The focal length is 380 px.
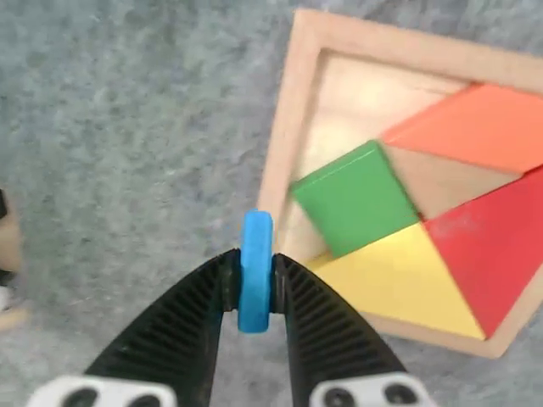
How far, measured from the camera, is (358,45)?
0.407ft

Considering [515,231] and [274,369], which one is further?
[274,369]

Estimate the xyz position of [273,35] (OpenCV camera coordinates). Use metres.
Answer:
(-0.002, -0.058, 0.132)

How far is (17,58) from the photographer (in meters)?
0.15

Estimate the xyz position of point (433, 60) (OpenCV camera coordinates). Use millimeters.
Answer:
(50, -46, 124)

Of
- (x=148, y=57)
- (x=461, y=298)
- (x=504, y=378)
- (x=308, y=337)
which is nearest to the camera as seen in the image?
(x=308, y=337)

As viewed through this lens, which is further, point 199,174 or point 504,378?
point 504,378

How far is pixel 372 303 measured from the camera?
0.548ft

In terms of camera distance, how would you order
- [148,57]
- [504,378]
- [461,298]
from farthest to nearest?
1. [504,378]
2. [461,298]
3. [148,57]

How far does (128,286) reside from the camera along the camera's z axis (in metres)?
0.19

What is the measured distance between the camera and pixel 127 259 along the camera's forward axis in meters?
0.18

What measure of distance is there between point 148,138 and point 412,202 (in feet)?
0.35

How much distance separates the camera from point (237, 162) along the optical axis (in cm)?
15.5

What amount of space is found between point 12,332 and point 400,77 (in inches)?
9.52

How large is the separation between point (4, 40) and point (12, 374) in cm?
20.2

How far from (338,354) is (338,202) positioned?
0.231 ft

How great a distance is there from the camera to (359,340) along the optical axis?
90 mm

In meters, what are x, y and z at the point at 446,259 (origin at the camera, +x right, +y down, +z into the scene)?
(0.067, 0.022, 0.152)

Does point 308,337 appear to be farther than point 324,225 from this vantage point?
No

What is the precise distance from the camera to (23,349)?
0.734 ft

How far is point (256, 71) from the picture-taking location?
0.14 metres

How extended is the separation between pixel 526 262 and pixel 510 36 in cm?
8.4
